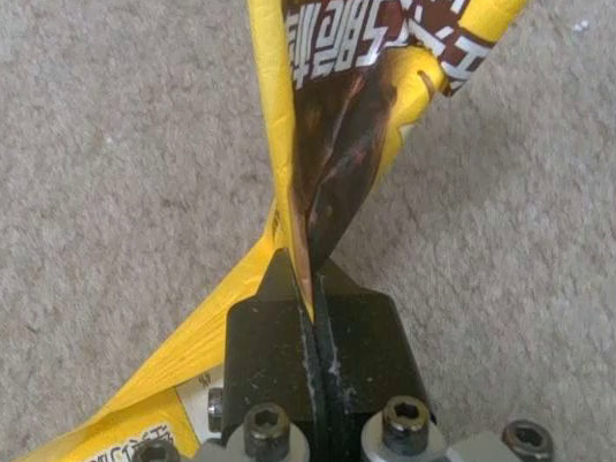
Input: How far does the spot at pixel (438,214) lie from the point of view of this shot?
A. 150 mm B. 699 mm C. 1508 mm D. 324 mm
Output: A. 150 mm
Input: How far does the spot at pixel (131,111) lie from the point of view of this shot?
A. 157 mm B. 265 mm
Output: A. 157 mm
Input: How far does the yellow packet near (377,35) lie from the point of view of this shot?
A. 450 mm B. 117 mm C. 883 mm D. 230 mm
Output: B. 117 mm
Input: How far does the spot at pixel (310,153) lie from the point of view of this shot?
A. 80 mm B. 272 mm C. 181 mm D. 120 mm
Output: D. 120 mm
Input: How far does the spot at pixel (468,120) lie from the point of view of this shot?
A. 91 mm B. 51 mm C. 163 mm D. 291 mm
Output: C. 163 mm
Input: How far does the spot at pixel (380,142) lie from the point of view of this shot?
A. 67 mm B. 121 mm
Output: B. 121 mm
